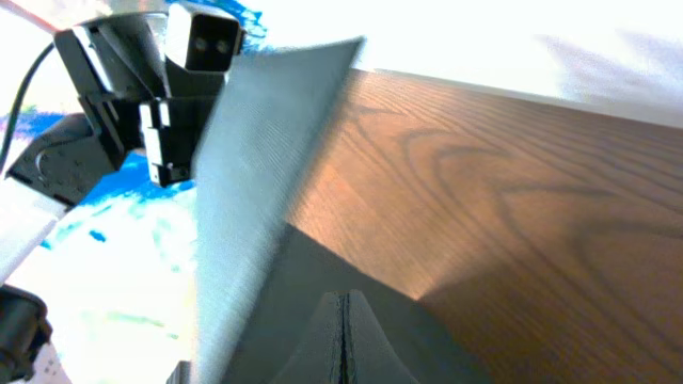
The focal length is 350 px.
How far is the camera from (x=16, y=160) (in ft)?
0.913

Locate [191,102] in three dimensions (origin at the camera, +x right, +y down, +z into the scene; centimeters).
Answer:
(-10.5, -6.2, 24.6)

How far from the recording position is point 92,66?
0.928ft

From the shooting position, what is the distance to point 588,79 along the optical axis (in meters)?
0.330

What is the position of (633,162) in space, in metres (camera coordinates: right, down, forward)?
(0.232, -0.022, 0.270)

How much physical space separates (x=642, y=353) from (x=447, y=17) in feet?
1.603

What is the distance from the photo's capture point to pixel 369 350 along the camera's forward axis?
63 millimetres

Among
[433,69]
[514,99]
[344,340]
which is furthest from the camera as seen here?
[433,69]

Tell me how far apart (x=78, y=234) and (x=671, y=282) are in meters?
1.417

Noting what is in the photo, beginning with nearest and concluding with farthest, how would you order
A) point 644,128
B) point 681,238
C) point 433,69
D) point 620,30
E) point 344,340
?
point 344,340 < point 681,238 < point 644,128 < point 620,30 < point 433,69

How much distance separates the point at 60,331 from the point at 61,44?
1293 mm

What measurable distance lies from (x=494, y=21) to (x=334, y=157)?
1.141ft

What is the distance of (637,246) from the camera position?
0.242 meters

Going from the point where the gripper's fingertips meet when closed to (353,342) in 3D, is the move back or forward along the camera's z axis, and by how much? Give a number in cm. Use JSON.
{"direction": "back", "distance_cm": 2.8}

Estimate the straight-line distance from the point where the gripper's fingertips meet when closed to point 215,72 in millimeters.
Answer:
231

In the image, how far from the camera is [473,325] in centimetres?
30.7

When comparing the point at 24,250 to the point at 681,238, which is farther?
the point at 24,250

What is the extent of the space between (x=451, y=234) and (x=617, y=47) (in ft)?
0.747

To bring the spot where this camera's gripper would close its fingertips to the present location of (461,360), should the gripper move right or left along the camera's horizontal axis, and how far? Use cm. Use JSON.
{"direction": "right", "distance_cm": 10.2}

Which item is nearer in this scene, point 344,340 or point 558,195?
point 344,340

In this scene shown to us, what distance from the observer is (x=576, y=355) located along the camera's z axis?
24.0 cm

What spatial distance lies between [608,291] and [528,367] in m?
0.080

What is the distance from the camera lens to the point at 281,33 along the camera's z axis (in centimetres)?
110.8

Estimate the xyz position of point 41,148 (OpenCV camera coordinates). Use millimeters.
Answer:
(-244, -34, 281)

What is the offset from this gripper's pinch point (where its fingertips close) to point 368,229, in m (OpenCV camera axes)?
(0.043, 0.021, 0.392)

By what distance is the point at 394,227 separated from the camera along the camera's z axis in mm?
448

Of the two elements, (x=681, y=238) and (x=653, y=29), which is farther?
(x=653, y=29)
